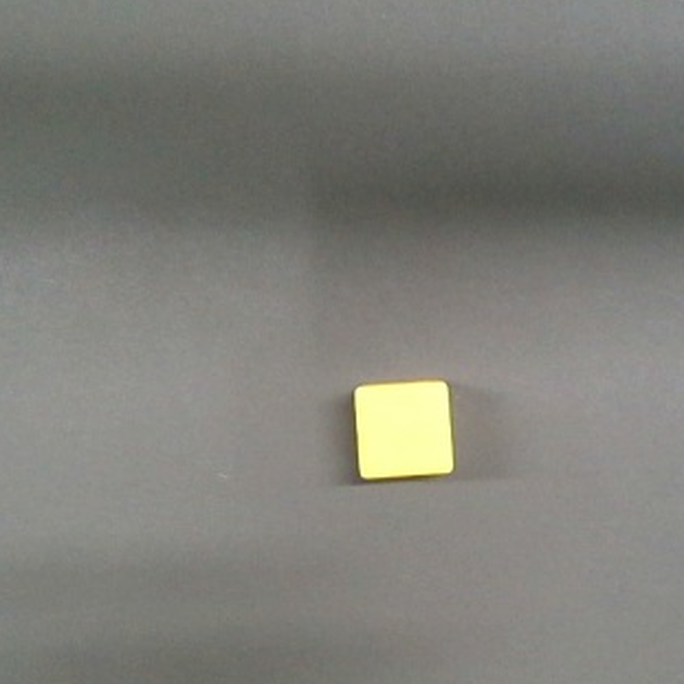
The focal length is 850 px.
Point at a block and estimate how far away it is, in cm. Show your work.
Position in the image: (399, 416)
Endpoints: (356, 433), (450, 427)
Size in the image = √((450 − 356)² + (433 − 427)²) = 94 px
Real size ≈ 5.1 cm
Distance = focal length × real size ÷ size in the image = 850 × 5.1 ÷ 94 = 46.1 cm
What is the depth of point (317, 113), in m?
0.498
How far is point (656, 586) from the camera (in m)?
0.517
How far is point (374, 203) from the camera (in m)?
0.501
